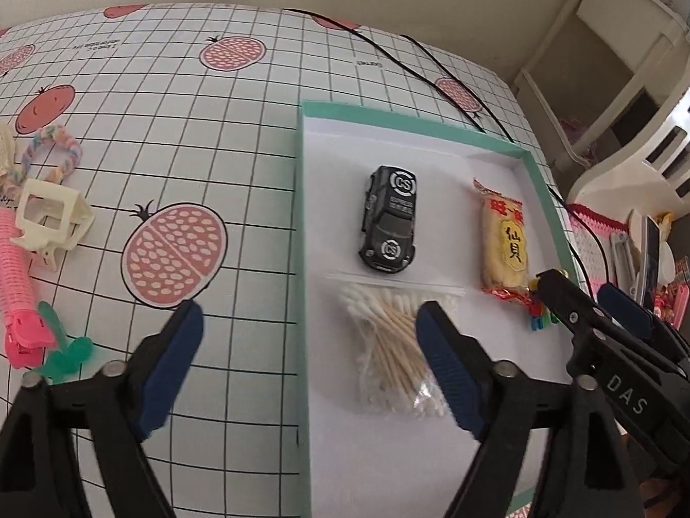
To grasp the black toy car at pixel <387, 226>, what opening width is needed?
About 3.2 centimetres
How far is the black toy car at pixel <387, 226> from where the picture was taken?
About 18.5 centimetres
